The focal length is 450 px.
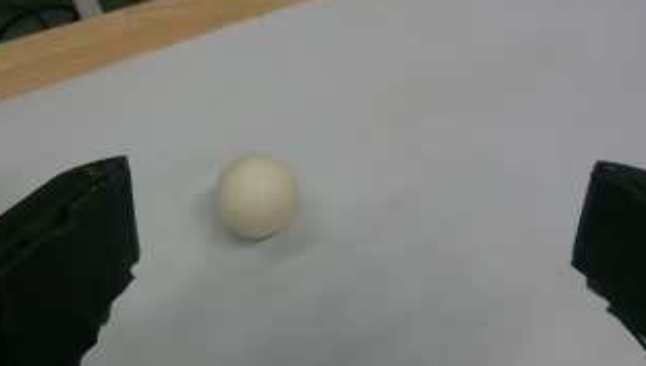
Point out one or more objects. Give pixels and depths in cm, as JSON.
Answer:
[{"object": "ball", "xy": [256, 194], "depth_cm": 20.2}]

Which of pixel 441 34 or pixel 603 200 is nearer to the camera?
pixel 603 200

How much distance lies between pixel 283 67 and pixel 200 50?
0.061 meters

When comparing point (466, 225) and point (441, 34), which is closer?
point (466, 225)

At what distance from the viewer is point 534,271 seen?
0.731 feet

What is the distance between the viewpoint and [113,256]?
0.257ft

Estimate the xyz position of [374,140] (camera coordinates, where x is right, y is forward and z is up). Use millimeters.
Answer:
(31, 268, 25)

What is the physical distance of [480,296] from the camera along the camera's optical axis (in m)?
0.214

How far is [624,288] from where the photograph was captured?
0.254ft

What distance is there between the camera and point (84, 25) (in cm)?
35.5

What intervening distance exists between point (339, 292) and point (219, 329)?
56mm

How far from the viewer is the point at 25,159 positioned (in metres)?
0.248

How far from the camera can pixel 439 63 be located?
0.314 metres

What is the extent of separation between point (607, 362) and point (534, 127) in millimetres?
138

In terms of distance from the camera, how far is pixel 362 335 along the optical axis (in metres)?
0.201

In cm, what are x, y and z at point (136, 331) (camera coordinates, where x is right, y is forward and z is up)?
(-8.1, 19.6, -6.4)

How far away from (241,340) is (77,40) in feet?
0.921

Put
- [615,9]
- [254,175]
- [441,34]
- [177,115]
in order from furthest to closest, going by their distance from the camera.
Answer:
1. [615,9]
2. [441,34]
3. [177,115]
4. [254,175]
